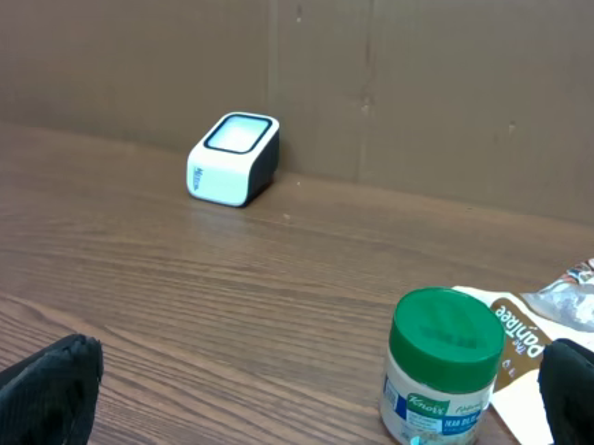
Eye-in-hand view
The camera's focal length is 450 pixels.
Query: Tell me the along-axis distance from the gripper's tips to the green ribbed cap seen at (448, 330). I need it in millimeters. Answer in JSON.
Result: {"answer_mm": 129}
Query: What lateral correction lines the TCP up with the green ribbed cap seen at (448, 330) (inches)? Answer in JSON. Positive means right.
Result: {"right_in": 2.6}
